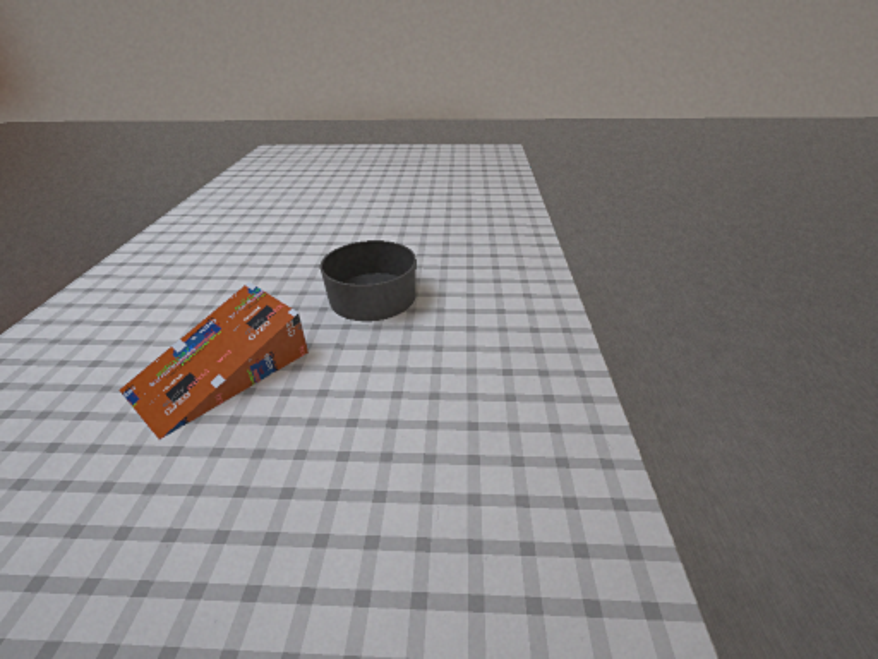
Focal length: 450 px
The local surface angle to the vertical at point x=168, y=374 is 71°.
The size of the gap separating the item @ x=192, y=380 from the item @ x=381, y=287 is 67 mm.
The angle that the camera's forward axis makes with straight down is 53°.
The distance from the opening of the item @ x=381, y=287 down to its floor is 49 mm.
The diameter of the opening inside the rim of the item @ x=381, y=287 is 117 mm.
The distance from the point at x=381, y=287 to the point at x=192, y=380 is 222 mm.
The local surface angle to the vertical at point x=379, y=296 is 3°.
